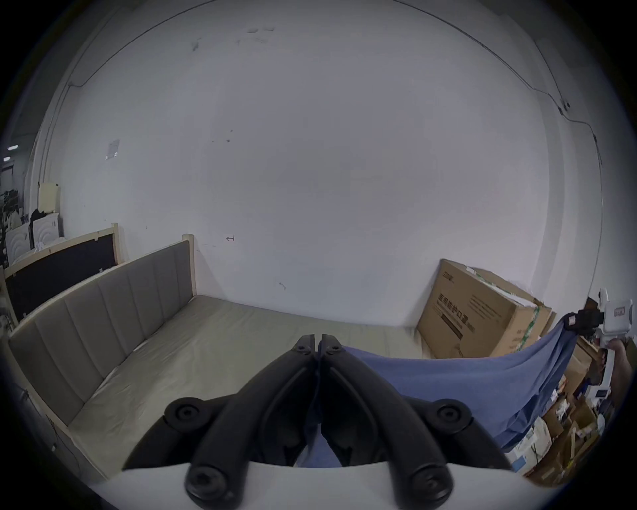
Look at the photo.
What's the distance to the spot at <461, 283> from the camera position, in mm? I'd say 802 millimeters.
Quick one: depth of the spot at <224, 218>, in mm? 949 millimeters or so.
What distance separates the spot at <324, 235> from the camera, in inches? The depth is 38 inches.
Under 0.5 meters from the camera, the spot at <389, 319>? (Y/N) N
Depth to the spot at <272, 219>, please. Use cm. That's 95 centimeters.
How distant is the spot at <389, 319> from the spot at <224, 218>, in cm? roughly 116 centimeters
